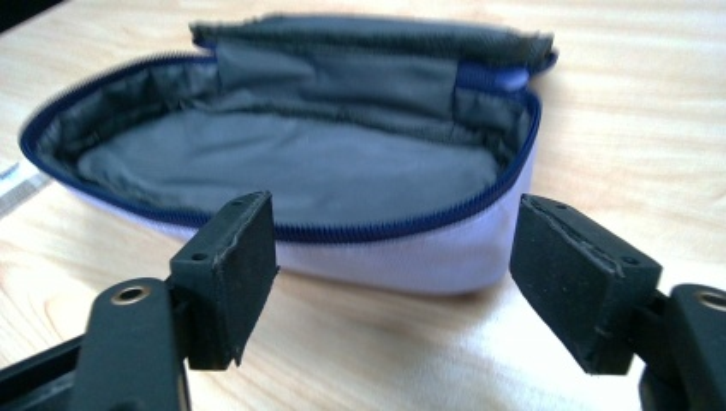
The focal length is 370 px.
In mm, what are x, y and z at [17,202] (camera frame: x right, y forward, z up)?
(-199, 213, 1)

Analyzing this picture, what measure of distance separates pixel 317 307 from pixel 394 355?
3.6 centimetres

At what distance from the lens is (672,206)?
156mm

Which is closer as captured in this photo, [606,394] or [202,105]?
[606,394]

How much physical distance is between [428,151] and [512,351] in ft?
0.336

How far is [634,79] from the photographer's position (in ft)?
0.694

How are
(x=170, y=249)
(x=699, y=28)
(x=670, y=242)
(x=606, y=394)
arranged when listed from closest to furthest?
(x=606, y=394)
(x=670, y=242)
(x=170, y=249)
(x=699, y=28)

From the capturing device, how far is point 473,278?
0.466ft

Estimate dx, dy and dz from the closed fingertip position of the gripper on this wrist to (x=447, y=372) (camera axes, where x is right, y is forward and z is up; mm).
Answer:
(20, 15, -51)

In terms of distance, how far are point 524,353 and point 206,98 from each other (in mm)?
222

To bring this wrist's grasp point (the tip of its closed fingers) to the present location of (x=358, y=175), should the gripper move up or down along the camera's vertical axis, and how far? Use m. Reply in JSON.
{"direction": "up", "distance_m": 0.021}

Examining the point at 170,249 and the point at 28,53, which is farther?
the point at 28,53

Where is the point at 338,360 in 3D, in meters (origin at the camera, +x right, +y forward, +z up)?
(-0.009, 0.135, -0.057)

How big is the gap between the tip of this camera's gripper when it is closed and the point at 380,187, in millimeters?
70

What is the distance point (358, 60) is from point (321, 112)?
0.037 m

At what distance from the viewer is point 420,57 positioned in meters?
0.192

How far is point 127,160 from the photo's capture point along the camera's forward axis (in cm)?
21.0

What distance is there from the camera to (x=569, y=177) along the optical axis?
173 mm

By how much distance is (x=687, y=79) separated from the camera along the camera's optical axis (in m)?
0.205

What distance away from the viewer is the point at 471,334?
13.4 centimetres

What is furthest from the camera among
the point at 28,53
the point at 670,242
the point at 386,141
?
the point at 28,53

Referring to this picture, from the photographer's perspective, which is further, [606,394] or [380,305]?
[380,305]

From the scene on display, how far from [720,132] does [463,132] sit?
120 mm

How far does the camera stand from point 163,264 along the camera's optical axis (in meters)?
0.174

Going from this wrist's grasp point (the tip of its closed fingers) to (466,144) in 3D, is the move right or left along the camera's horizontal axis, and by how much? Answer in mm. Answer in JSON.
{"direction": "right", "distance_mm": 45}

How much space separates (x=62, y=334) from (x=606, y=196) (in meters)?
0.243

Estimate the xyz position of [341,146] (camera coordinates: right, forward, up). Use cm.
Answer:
(-1.1, 20.3, 3.2)
